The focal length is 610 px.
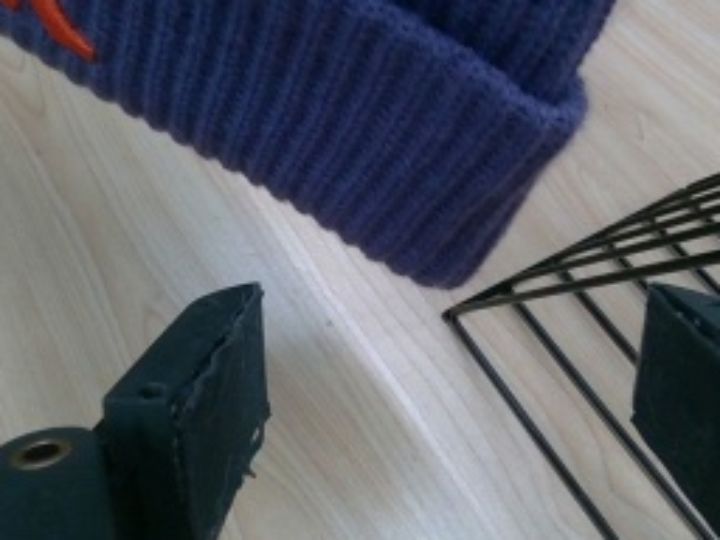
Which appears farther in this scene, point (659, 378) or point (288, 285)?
point (288, 285)

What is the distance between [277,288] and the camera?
0.936 feet

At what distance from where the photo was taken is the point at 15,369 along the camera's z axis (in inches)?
10.30

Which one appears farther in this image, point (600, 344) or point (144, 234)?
point (144, 234)

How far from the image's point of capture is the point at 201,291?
284 millimetres

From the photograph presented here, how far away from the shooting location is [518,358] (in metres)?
0.268

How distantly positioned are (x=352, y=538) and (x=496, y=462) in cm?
6.4

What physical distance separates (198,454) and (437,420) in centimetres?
19.2

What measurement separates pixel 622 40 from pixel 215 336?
0.397 metres

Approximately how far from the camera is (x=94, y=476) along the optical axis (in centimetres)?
6.2

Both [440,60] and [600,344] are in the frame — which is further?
[600,344]

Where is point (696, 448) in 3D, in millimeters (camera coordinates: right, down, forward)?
(46, 25, 80)

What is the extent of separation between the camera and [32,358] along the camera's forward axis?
264 mm

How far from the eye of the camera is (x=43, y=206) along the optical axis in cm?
30.7

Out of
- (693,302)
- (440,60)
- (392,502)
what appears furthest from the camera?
(392,502)

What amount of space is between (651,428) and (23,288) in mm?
273

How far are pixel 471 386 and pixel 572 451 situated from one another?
4.9 cm

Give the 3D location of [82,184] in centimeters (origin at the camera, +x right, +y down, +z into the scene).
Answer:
(-13.7, -4.3, 31.5)

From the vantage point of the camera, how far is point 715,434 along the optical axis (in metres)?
0.076

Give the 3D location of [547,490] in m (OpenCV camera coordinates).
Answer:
(0.075, 0.088, 0.237)

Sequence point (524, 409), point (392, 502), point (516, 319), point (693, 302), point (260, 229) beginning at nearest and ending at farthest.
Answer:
point (693, 302)
point (392, 502)
point (524, 409)
point (516, 319)
point (260, 229)

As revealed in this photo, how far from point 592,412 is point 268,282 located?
0.510 feet

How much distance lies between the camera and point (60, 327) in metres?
0.273
